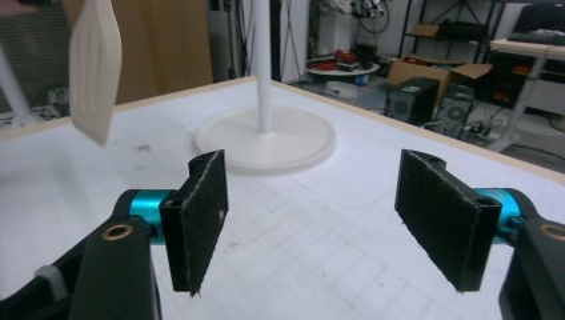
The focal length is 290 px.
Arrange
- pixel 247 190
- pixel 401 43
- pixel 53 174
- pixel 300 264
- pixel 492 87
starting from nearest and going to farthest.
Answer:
pixel 300 264
pixel 247 190
pixel 53 174
pixel 492 87
pixel 401 43

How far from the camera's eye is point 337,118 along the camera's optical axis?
50.9 cm

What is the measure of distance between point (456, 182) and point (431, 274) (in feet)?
0.638

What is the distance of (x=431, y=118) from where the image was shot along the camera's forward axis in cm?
185.6

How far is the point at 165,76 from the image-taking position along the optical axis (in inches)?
68.89

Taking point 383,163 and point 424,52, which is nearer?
point 383,163

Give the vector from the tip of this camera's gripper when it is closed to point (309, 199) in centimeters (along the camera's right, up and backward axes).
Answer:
(2.1, -3.7, -20.3)

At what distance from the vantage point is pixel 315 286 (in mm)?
224

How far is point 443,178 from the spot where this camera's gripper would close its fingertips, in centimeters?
4.9

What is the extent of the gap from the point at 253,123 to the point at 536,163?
75.30 inches

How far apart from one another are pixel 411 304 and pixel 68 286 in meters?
0.220

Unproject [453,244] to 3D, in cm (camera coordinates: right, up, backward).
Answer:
(4.4, -2.2, -7.3)

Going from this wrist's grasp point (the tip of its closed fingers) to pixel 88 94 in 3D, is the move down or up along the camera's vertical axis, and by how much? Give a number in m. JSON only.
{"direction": "up", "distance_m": 0.055}

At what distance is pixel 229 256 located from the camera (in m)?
0.248

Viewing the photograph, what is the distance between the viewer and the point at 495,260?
24.5cm

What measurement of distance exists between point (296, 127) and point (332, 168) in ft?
0.358

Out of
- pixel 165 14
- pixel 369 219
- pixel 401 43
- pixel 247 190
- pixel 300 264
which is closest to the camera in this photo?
pixel 300 264

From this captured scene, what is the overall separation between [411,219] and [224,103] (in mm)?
523

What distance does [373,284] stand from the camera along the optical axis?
0.225 m

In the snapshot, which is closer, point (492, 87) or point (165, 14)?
point (165, 14)

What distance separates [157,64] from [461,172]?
173.4cm

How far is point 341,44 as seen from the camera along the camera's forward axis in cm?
303.6

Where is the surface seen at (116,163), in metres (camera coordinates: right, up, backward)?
(-0.218, -0.005, -0.380)

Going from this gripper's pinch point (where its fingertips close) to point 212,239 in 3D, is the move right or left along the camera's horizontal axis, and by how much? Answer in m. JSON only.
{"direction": "left", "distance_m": 0.029}

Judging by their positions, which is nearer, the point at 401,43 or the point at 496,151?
the point at 496,151

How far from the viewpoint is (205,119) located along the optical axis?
505mm

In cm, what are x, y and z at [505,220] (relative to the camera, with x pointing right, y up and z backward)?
(5.5, -1.5, -7.0)
